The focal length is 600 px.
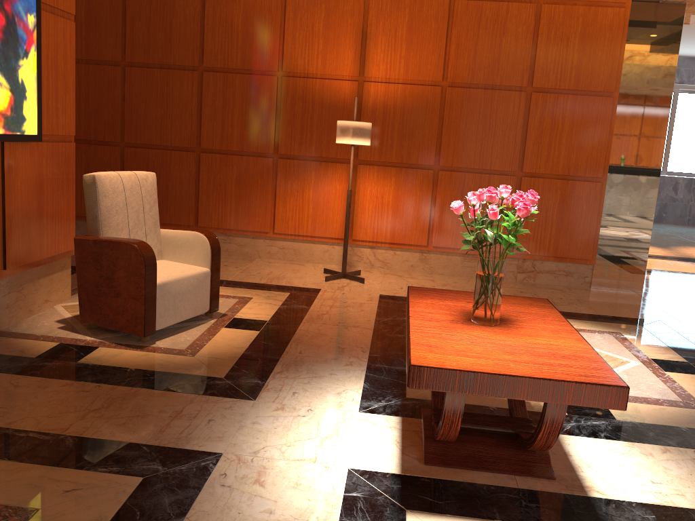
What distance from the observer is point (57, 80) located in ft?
12.8

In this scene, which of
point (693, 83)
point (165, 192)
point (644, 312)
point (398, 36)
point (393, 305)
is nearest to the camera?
point (393, 305)

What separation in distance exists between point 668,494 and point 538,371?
0.85m

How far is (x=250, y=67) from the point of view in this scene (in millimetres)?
5912

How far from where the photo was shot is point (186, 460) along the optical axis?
7.64 ft

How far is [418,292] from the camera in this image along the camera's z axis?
3038mm

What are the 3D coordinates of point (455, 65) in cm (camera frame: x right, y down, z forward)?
(102, -163, 572)

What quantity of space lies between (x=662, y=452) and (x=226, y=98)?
4.82 metres

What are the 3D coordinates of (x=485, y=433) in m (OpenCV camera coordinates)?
(0.60, 0.86, 2.61)

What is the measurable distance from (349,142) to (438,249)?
1590mm

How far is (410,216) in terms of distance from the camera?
598 cm

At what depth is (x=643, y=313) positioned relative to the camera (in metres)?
5.12

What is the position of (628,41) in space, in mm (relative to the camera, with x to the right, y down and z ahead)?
(2609, -1807, 5578)

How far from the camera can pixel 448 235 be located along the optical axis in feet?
19.6

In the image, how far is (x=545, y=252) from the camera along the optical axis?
5.90 meters

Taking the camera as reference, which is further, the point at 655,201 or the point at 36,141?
the point at 655,201

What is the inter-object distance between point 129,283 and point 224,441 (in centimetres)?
140

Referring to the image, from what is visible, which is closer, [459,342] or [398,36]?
[459,342]

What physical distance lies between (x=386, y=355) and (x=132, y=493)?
1.84 meters

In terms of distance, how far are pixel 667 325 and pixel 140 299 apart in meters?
3.98

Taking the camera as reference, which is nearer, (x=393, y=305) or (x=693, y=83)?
(x=393, y=305)

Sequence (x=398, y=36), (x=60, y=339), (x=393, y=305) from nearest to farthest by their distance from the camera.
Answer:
1. (x=60, y=339)
2. (x=393, y=305)
3. (x=398, y=36)

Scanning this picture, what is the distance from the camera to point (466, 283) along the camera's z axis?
575cm
